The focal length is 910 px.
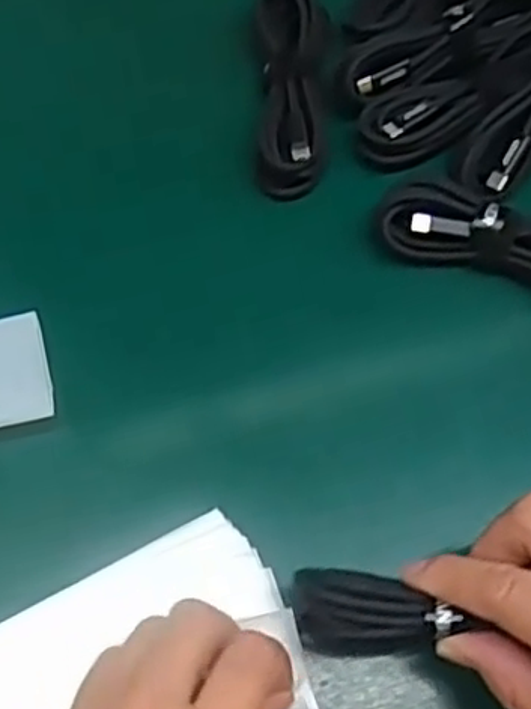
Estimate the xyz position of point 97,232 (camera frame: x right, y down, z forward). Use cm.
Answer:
(-8.6, -6.2, 46.5)

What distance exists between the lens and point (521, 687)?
0.969 feet

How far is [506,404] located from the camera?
39.6 cm

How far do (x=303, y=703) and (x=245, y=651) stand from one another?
0.048 m

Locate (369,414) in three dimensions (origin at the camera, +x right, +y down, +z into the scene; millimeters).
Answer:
(44, 26, 391)

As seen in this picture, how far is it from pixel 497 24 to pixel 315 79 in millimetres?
88

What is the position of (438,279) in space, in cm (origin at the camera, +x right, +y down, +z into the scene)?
(7.5, -3.2, 40.7)

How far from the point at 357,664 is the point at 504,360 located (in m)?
0.145

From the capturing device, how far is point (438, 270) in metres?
0.409

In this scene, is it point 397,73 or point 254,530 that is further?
point 397,73

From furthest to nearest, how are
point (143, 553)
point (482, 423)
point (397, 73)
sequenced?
1. point (397, 73)
2. point (482, 423)
3. point (143, 553)

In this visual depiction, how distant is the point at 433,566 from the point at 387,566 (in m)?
0.045

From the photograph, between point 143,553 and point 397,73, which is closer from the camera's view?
point 143,553

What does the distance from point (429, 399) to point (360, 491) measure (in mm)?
51

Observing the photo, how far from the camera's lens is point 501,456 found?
38.6 centimetres

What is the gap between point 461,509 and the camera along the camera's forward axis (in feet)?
1.221

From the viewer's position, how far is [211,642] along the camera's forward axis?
11.95 inches

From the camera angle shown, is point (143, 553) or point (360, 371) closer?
point (143, 553)

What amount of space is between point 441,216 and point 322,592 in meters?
0.173

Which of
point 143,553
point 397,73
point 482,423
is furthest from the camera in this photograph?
point 397,73

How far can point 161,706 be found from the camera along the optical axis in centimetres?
27.1

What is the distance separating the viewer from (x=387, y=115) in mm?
423

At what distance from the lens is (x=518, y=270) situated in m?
0.400
